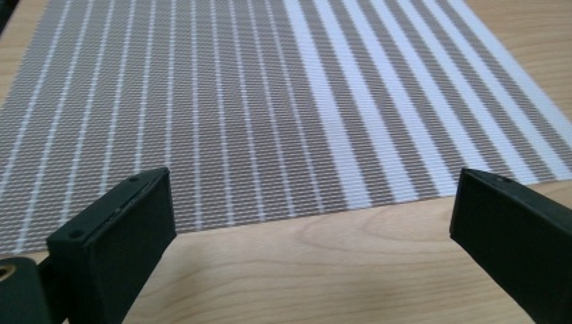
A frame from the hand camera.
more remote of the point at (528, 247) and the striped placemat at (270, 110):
striped placemat at (270, 110)
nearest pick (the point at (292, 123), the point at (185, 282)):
point at (185, 282)
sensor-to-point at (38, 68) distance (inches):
6.0
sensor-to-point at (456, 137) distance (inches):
6.1
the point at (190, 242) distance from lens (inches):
4.5
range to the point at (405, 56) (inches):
7.5
